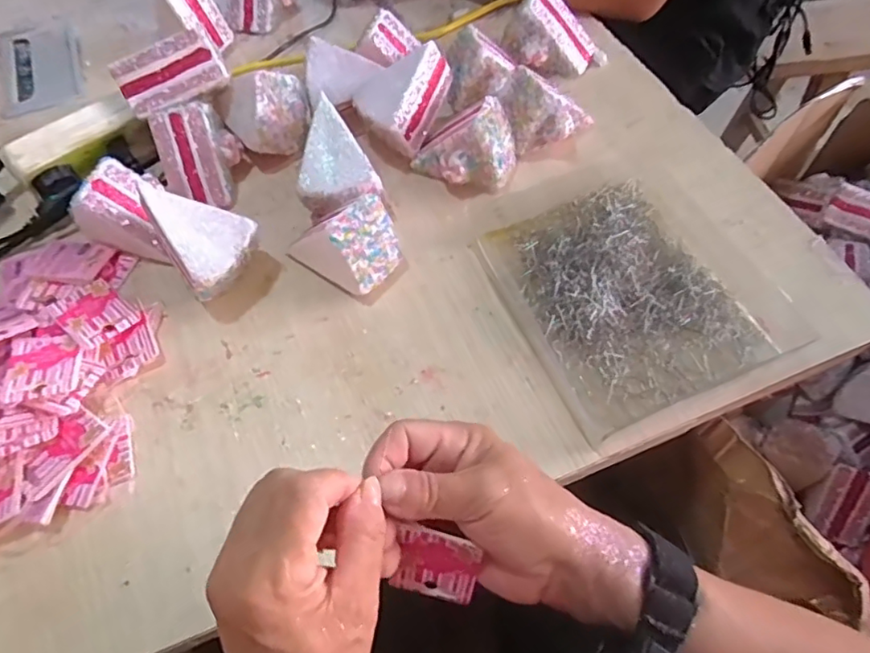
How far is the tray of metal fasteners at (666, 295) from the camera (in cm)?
43.7
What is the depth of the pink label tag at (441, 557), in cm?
30.0
